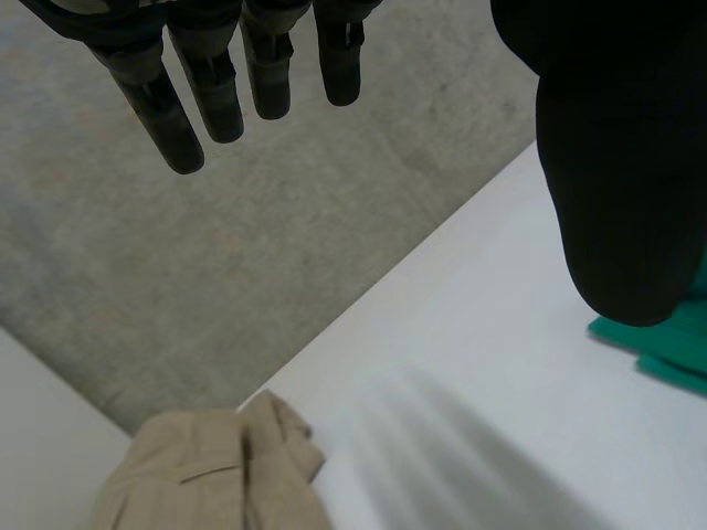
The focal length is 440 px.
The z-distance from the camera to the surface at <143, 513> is 35 cm.
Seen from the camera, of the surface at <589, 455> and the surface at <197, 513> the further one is the surface at <197, 513>.
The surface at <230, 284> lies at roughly 64 cm from the camera.
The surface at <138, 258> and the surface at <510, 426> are 53 cm apart.
